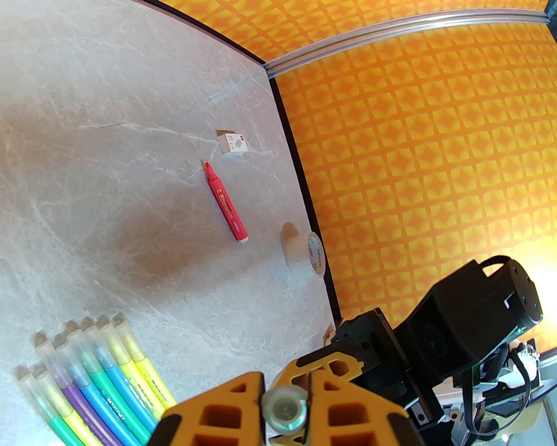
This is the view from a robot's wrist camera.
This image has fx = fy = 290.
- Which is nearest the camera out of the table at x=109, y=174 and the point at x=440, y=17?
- the table at x=109, y=174
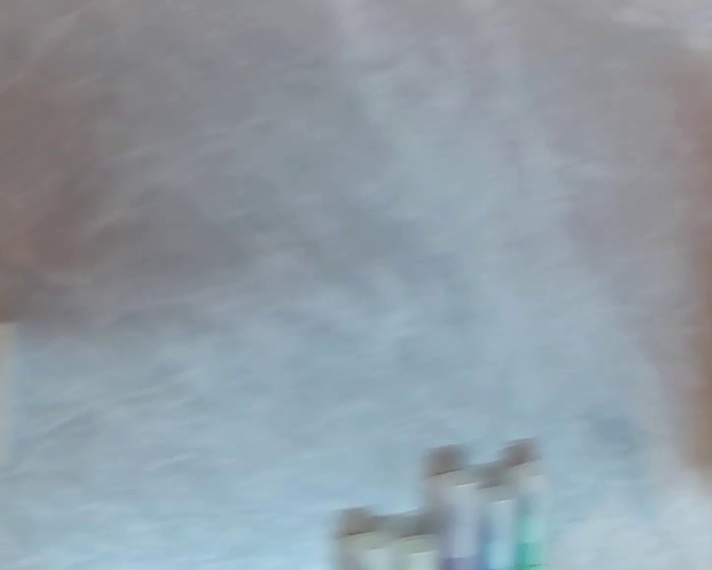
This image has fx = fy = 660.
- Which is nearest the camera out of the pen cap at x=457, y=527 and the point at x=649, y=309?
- the pen cap at x=457, y=527
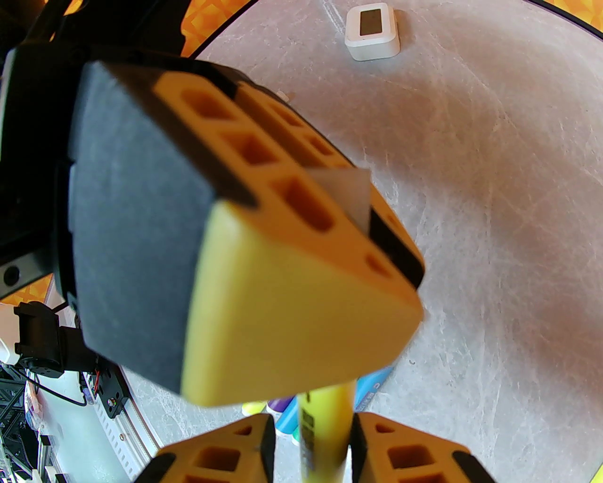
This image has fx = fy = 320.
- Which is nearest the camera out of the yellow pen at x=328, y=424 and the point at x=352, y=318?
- the point at x=352, y=318
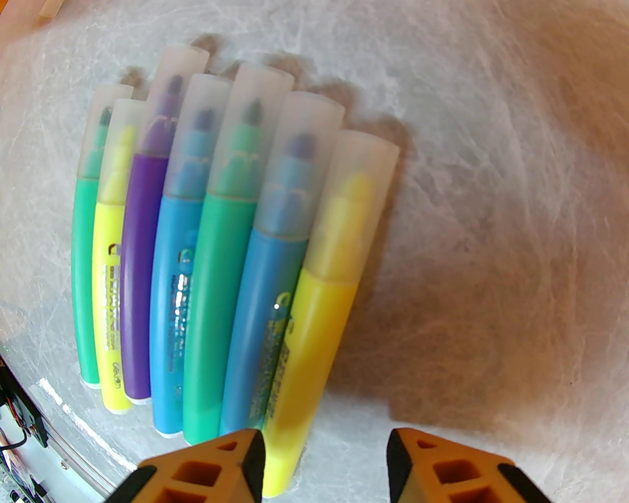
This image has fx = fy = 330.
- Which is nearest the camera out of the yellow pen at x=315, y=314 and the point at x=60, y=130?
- the yellow pen at x=315, y=314
